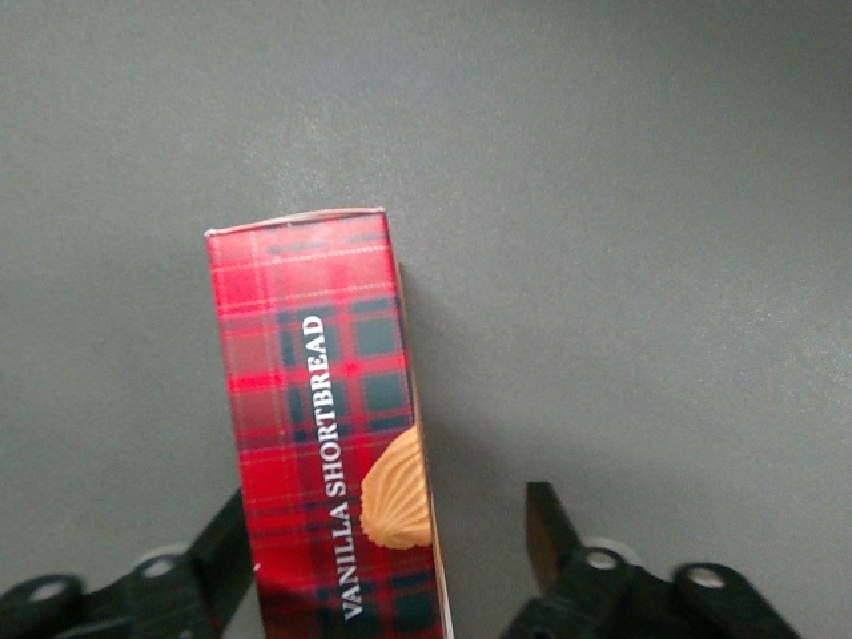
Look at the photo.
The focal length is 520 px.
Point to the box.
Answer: 321,360
